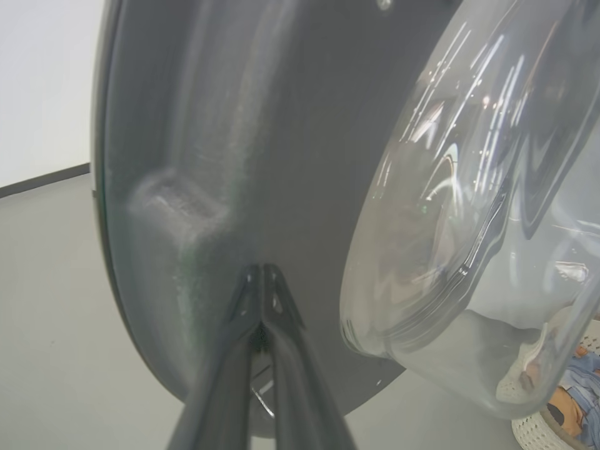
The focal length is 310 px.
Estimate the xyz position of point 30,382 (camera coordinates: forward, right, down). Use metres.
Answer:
(0.535, -0.510, 0.302)

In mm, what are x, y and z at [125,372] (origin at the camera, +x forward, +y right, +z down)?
(564, -330, 280)

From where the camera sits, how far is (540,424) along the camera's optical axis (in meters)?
0.423

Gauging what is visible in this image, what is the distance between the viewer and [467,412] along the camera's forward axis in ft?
1.767

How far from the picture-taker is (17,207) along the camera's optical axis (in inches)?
36.39

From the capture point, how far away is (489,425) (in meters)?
0.524

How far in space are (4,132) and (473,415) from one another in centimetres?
139.3

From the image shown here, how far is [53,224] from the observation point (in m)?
0.857

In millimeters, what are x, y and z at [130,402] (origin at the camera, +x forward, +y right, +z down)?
(529, -301, 316)

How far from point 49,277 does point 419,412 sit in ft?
2.809

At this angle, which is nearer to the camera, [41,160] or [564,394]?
[564,394]

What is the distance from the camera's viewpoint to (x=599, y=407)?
1.589 ft

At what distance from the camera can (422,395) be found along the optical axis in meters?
0.561

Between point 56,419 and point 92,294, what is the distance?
264 millimetres

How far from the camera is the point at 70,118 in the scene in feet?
3.067

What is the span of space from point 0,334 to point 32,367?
0.138 m

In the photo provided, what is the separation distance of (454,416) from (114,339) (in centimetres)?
63.8

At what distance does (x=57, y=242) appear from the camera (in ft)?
2.639

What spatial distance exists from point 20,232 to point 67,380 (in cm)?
56.5
